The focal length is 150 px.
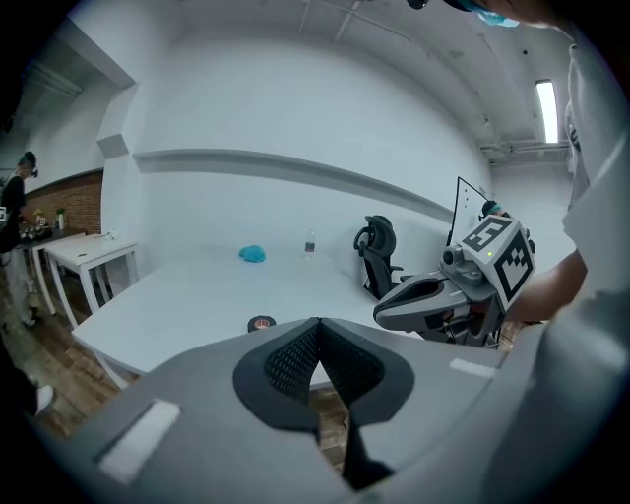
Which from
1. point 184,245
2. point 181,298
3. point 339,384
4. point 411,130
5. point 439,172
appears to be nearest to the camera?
point 339,384

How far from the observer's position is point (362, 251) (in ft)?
2.251

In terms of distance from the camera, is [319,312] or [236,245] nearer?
[319,312]

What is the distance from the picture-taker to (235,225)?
1.097m

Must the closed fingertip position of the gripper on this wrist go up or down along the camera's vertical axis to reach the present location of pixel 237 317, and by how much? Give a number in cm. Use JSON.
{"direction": "down", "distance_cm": 14.0}

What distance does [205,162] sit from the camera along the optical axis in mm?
931

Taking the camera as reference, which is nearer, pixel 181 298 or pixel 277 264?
pixel 181 298

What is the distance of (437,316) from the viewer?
0.387ft

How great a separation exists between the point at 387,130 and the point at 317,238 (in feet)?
4.240

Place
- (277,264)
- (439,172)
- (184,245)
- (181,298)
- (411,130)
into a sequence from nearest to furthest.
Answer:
(181,298), (277,264), (184,245), (411,130), (439,172)

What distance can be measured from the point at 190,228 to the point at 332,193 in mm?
1250

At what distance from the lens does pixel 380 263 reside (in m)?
0.533

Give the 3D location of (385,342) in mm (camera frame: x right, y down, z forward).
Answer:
(35, 48, 66)

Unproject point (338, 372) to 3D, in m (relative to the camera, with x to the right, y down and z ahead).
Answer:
(0.013, 0.078, 0.079)

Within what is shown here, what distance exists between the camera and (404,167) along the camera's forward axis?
1287 mm

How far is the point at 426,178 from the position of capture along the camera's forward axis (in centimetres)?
140.6

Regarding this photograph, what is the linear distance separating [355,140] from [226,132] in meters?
1.038

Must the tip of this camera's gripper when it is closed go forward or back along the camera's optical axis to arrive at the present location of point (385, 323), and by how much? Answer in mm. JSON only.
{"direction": "forward", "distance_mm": 35}

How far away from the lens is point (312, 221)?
1.273 meters

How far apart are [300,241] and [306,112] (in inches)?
42.72

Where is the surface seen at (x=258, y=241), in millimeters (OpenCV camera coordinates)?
(-483, -68, 1171)

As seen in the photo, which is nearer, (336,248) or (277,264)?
(277,264)

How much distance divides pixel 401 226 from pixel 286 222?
1.268 meters

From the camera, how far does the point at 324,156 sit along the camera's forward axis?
105.9 cm

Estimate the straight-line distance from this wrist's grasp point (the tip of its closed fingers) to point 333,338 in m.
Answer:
0.024

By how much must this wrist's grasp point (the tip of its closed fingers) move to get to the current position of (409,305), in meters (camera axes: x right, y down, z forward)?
(0.089, 0.006, 0.028)

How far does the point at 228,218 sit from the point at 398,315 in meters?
1.265
